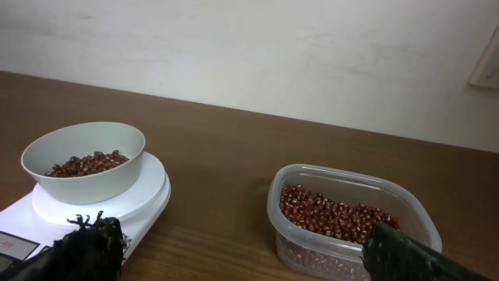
How far are the gripper fingertips from the scale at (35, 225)?

Approximately 11.0 inches.

